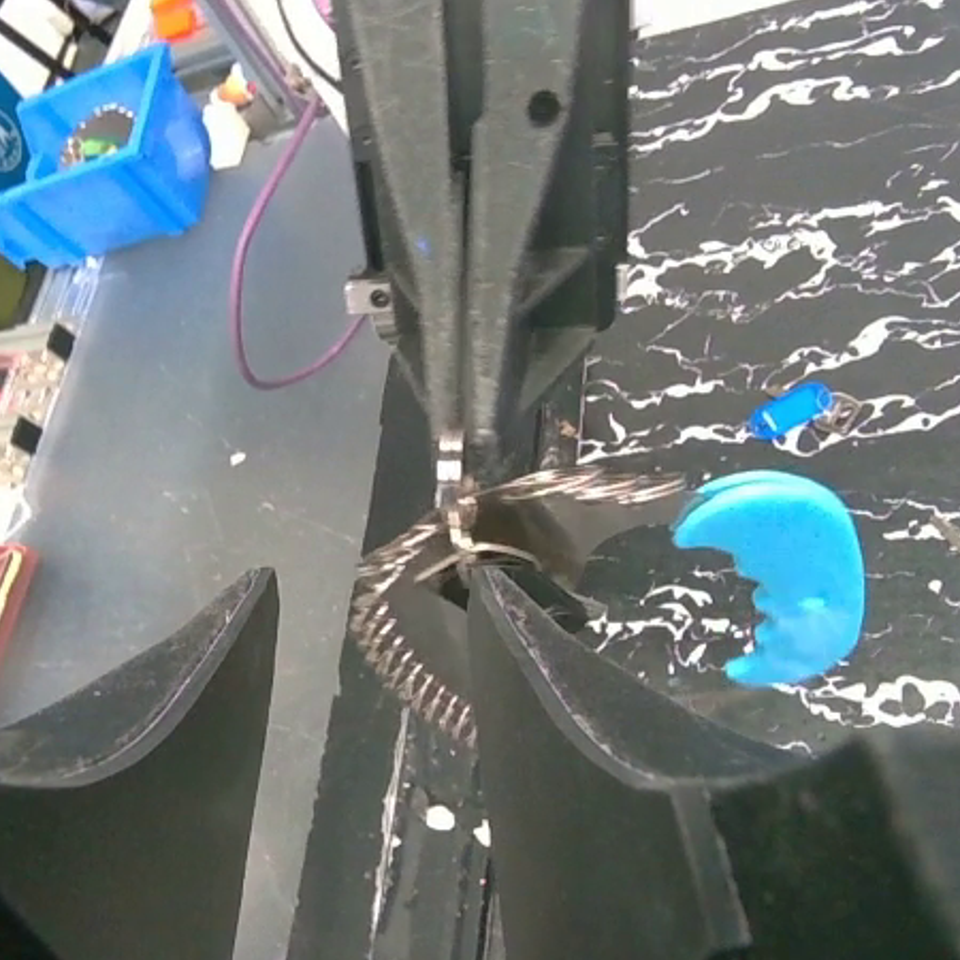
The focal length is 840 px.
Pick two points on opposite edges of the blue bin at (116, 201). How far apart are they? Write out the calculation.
Physical size ≈ 18.9 cm
Edges: (59, 86), (123, 244)
Apparent size = √((123 − 59)² + (244 − 86)²) = 170 px
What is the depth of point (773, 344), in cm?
53.2
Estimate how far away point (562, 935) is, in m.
0.077
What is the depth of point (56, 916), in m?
0.057
